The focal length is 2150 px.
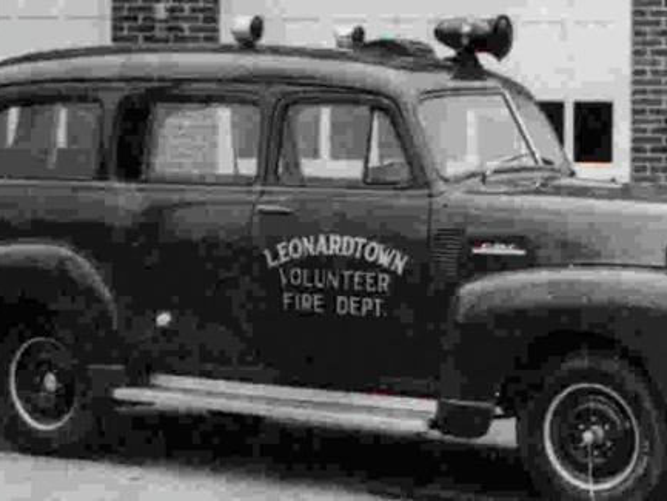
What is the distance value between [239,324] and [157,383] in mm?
636

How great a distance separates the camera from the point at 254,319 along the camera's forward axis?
35.0ft

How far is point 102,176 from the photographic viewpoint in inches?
445

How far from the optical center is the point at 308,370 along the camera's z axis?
10504 mm

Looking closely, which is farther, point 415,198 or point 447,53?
point 447,53

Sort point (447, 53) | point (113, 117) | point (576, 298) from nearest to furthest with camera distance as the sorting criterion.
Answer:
point (576, 298) < point (113, 117) < point (447, 53)

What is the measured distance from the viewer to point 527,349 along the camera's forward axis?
980cm

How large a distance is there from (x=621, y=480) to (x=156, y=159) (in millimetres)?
3146

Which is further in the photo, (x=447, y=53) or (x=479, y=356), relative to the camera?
(x=447, y=53)

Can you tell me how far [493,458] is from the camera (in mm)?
11446

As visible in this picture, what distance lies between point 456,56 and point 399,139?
90 centimetres

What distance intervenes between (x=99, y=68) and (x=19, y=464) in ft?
6.98

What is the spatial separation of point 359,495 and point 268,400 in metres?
0.68

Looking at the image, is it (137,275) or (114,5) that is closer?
(137,275)

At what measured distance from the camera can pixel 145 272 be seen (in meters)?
11.0

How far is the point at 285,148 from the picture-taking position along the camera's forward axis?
1073 cm

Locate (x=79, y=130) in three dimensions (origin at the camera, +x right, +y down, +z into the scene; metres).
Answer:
(-1.36, -0.64, 11.52)

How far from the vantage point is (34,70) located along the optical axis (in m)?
11.7

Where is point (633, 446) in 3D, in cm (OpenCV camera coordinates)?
(134, 87, 955)

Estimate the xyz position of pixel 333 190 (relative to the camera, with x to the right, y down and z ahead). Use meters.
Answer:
(0.00, -0.29, 10.46)

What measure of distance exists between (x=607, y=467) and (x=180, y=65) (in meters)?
3.20

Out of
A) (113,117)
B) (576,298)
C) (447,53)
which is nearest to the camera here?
(576,298)

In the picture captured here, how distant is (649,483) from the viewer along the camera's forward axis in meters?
9.44
